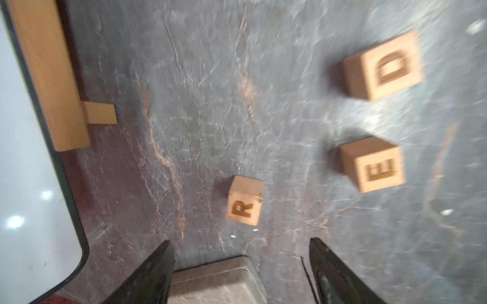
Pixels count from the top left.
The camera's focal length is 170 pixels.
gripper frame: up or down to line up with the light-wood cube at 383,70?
Up
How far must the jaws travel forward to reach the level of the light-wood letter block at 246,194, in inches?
2.2 inches
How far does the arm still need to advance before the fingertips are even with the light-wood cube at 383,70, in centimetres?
5.8 centimetres
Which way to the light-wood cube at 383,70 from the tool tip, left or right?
Right
